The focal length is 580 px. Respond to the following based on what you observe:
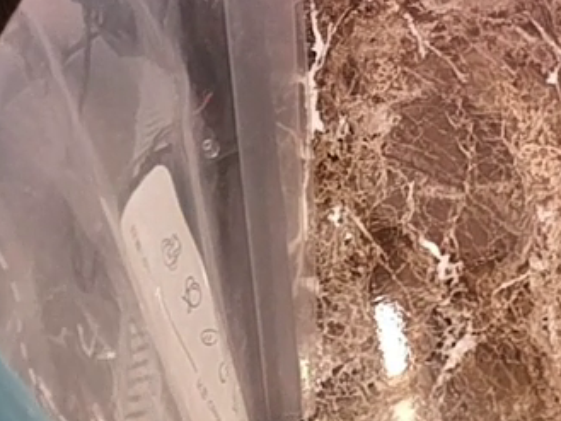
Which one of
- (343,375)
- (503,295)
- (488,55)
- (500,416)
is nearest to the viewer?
(500,416)

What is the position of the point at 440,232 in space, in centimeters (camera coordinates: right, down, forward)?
(8.0, 1.1, 28.4)

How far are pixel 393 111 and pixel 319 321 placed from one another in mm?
131

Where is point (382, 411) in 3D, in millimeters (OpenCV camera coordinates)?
(47, 92, 254)

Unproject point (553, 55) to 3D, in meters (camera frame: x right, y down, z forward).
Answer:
(0.152, -0.084, 0.292)

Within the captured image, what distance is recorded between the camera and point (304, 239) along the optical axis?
12.93 inches

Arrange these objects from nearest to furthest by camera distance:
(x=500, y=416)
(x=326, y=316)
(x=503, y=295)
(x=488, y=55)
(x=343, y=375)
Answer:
(x=500, y=416) → (x=503, y=295) → (x=343, y=375) → (x=326, y=316) → (x=488, y=55)

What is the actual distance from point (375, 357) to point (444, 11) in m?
0.223

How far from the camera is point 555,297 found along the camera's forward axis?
0.235 m

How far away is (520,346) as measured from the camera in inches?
9.21

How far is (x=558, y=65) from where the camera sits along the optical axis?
288 millimetres

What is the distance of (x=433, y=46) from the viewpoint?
344 millimetres

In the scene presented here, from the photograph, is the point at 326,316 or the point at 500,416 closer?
the point at 500,416

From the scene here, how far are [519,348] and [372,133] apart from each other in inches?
6.17

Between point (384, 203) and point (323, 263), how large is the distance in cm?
4.6

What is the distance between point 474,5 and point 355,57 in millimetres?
87

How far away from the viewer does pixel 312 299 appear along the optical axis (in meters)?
0.305

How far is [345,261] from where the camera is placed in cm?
30.6

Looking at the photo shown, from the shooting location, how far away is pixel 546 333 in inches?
9.04

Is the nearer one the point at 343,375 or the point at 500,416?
the point at 500,416

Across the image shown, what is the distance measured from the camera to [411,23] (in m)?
0.366

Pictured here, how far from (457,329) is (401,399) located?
0.040 meters

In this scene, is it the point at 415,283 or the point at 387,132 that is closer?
the point at 415,283
